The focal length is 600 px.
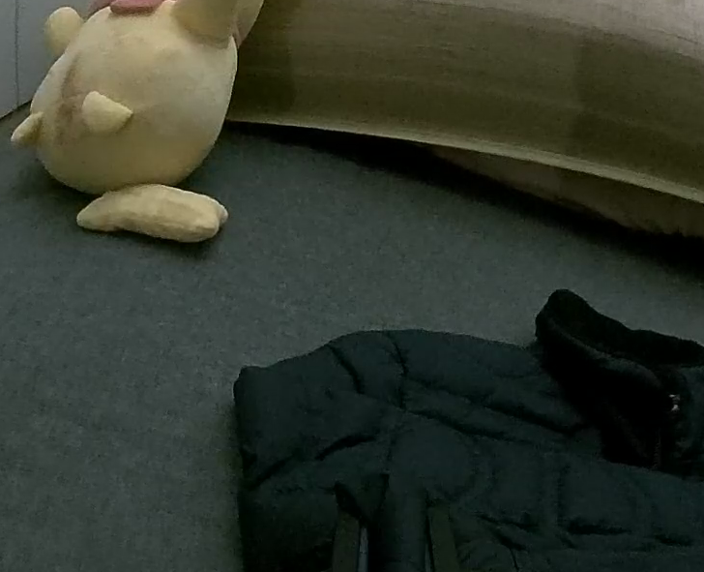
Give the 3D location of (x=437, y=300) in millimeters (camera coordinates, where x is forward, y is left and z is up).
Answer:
(435, -63, -10)

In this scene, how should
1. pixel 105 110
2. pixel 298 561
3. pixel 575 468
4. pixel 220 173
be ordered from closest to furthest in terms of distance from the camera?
1. pixel 298 561
2. pixel 575 468
3. pixel 105 110
4. pixel 220 173

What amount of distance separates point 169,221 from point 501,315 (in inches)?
9.98

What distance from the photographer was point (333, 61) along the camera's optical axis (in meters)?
0.563

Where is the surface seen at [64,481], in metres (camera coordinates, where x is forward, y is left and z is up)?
(0.253, 0.142, -0.090)

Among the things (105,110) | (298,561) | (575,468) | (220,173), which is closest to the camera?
(298,561)

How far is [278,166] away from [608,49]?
34.0 centimetres

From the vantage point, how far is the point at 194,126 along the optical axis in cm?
42.9

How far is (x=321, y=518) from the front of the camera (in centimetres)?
22.3

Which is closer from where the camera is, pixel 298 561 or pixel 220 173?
pixel 298 561

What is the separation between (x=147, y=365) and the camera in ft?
1.067

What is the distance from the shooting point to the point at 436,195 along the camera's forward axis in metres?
0.580

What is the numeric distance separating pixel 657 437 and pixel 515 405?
0.305 ft

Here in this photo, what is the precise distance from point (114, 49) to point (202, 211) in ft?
0.474

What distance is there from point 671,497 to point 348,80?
0.472m

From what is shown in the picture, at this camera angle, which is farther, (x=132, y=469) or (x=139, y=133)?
(x=139, y=133)

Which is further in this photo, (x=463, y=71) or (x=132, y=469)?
(x=463, y=71)

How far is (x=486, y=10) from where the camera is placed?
0.513 metres

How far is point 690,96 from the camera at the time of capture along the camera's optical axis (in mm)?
504

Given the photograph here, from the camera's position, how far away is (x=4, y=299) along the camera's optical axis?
34.7 cm

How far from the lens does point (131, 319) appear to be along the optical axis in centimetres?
35.4

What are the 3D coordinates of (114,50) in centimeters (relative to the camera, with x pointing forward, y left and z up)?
(39.2, 17.5, 17.9)

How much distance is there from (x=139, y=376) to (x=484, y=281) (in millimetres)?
280
